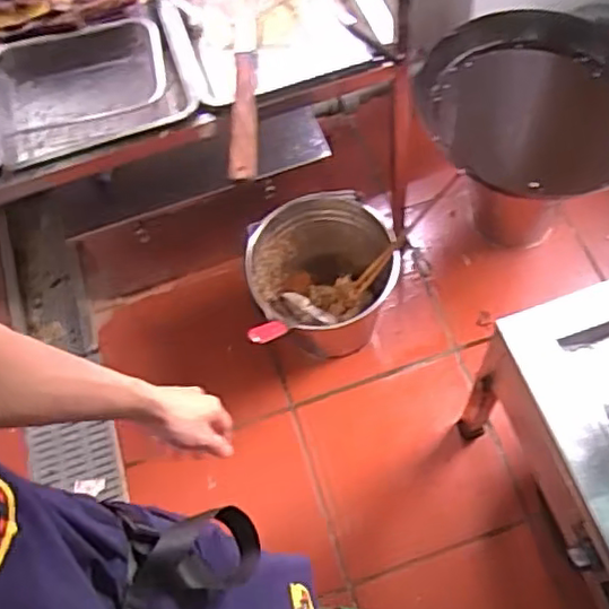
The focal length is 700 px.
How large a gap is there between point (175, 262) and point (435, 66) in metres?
0.77

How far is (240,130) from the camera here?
3.471ft

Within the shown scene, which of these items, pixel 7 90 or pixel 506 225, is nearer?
pixel 7 90

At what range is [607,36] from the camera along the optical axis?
146.2cm

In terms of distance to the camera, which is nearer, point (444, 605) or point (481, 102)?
point (444, 605)

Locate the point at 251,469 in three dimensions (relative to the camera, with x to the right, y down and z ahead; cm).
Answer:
(-11.6, 36.5, 156.6)

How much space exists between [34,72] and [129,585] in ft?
3.33

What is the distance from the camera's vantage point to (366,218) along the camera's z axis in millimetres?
1512

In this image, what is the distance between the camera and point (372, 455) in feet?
5.13

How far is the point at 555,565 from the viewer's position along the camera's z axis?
1348 millimetres

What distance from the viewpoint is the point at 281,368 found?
1644 mm

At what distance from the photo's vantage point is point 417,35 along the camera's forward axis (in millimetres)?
1800

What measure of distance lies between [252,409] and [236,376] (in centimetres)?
8.6

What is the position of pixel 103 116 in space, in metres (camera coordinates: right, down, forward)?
(-0.332, -0.311, 1.181)

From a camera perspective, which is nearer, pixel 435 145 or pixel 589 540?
pixel 589 540

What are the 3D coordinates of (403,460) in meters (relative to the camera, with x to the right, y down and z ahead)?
(0.222, 0.346, 1.548)

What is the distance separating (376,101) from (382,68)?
2.252 feet

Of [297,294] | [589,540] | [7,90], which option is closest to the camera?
[589,540]

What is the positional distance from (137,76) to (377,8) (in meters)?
0.54

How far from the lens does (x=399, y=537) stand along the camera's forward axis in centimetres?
148.9

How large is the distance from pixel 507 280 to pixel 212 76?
0.82 m

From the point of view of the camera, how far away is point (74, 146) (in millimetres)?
1179

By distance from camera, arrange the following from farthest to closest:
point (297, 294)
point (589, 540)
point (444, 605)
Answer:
1. point (297, 294)
2. point (444, 605)
3. point (589, 540)
